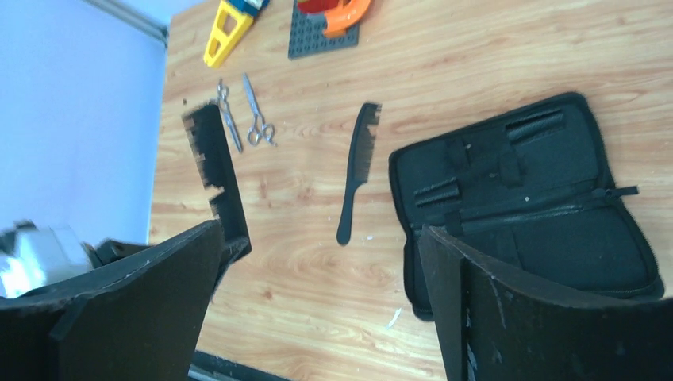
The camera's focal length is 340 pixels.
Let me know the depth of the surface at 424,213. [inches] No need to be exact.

Approximately 16 inches

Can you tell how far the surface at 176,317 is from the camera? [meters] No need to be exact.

Approximately 0.11 meters

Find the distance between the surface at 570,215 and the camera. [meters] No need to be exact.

Approximately 0.34 meters

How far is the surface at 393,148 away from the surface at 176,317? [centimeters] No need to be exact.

Approximately 39 centimeters

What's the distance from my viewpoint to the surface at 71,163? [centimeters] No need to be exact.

Approximately 67 centimeters

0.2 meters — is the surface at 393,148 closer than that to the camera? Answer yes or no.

No

